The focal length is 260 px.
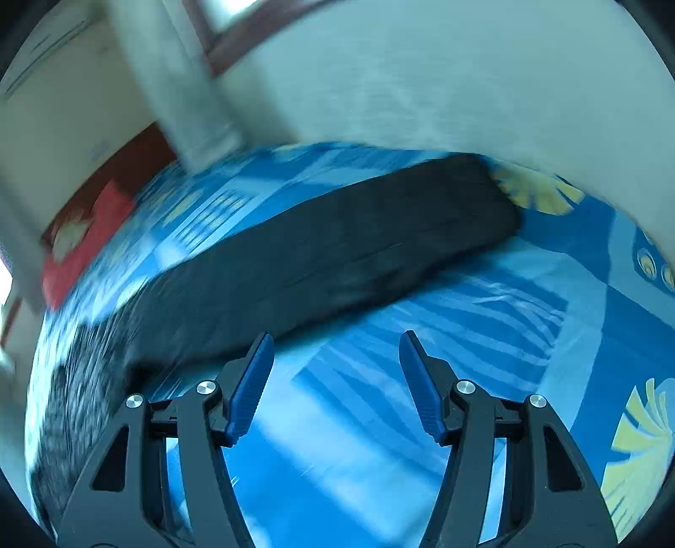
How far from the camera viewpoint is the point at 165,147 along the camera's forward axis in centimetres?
126.4

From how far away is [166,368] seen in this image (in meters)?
0.19

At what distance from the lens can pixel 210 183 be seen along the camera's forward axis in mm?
567

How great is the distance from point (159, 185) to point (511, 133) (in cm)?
154.0

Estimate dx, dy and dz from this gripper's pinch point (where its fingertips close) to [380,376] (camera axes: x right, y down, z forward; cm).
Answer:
(2.4, 2.5, 1.2)

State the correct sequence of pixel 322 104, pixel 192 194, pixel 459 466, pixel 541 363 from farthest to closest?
pixel 192 194 → pixel 322 104 → pixel 541 363 → pixel 459 466

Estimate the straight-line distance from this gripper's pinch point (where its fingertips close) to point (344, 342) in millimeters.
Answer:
38

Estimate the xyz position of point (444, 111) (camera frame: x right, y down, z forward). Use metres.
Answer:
(0.138, -0.207, 0.270)

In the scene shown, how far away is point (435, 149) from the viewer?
1.036 feet

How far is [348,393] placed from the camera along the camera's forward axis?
0.14 meters

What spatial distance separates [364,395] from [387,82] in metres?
0.37

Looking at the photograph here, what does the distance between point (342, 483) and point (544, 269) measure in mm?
193

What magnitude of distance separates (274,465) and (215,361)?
9.8 centimetres

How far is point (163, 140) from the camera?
48.85 inches

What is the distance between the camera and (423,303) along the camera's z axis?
164mm

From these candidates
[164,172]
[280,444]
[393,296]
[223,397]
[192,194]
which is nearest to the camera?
[223,397]

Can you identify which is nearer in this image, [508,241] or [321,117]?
[508,241]

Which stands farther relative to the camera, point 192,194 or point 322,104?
point 192,194

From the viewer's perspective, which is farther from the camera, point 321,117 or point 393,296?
point 321,117

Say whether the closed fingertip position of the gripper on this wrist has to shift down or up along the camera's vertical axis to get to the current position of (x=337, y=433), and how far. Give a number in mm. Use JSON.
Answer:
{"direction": "down", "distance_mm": 55}

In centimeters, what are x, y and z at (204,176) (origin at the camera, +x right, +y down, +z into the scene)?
(-39.9, -28.3, 66.4)

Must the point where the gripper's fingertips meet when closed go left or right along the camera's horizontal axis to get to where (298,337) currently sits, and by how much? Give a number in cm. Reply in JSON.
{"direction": "left", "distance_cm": 3.0}

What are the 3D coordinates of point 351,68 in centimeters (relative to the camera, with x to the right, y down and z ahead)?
(2.0, -30.7, 30.2)

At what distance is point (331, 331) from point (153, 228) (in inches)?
24.81

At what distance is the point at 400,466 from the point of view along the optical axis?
0.10m

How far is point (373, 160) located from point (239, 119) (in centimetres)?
40.2

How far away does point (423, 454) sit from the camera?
0.10 m
